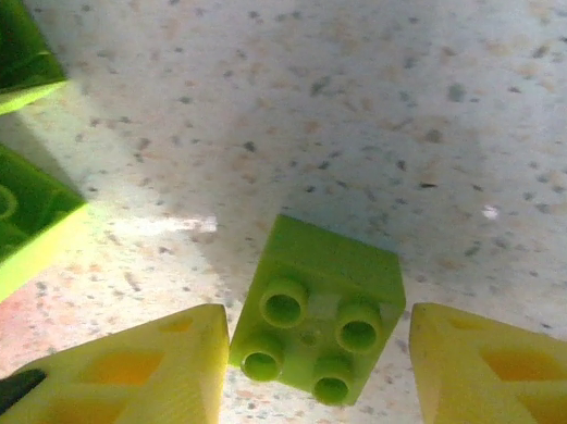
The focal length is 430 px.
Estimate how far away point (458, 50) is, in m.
0.087
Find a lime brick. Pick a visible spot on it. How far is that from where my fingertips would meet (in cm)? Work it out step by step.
Where the fingertips would meet: at (318, 325), depth ≈ 9.3 cm
Lime brick: at (321, 316), depth ≈ 9.0 cm
Forward = object depth − fingertip depth = 9.0 − 9.3 = -0.3 cm
Right of the fingertips ≈ 0.1 cm
Down from the fingertips ≈ -0.3 cm
Distance = √(forward² + right² + down²) = √((-0.3)² + 0.1² + (-0.3)²) = 0.4 cm
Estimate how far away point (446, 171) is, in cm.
9.5
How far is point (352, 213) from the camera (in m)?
0.101
